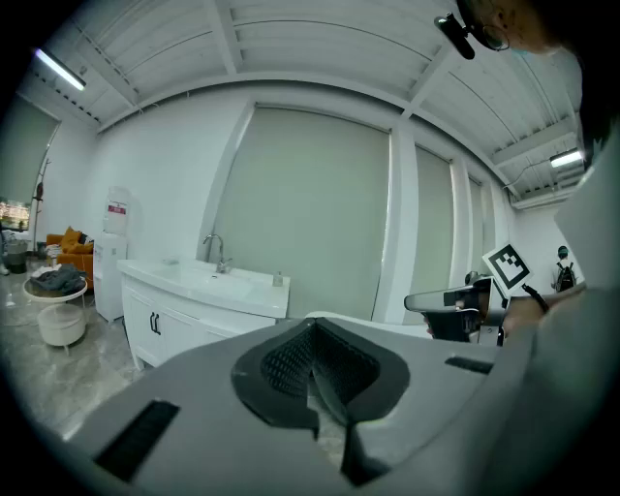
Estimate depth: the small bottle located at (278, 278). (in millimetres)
978 millimetres

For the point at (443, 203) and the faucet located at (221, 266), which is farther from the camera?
the point at (443, 203)

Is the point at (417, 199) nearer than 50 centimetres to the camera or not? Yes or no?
no

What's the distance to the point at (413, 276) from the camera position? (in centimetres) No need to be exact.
130 centimetres

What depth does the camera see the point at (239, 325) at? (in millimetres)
549 millimetres

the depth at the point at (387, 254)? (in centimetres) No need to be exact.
129 centimetres

